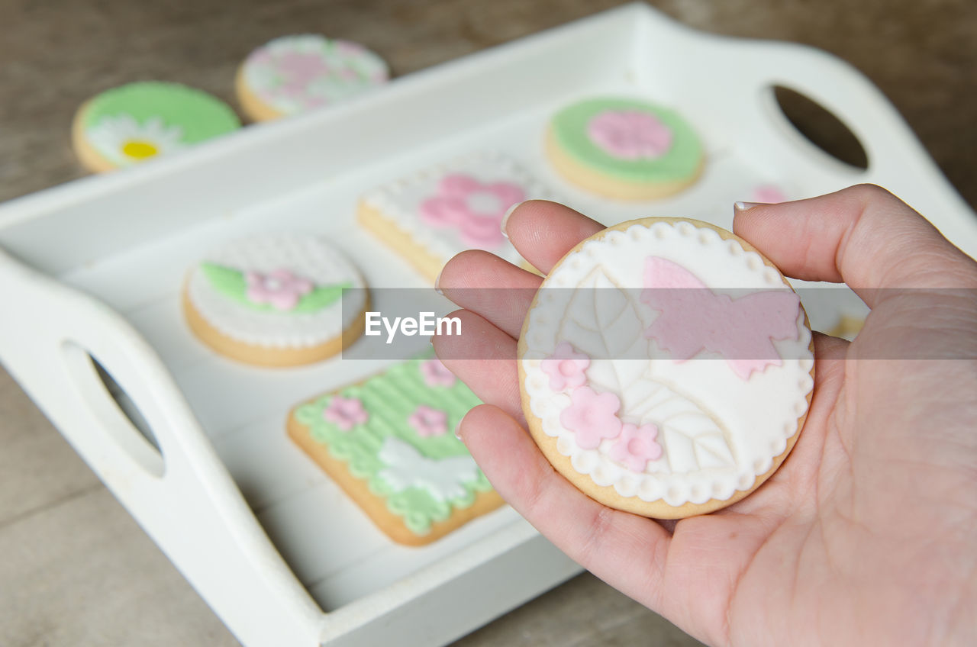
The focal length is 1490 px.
**Question:** How wide does the round cookie seen at (665,368) measure? Use centimeters.
**Answer:** 7

**Question:** Planning a pinch grasp on the rectangular cookie seen at (398,449): how wide is it? Use centimeters.
**Answer:** 6

**Question:** Farther one, the round cookie seen at (665,368) or the rectangular cookie seen at (398,449)?
**Answer:** rectangular cookie

**Question:** Please compute the straight-line distance between the rectangular cookie seen at (398,449) and the round cookie seen at (665,368). Use centimeters.
**Answer:** 10

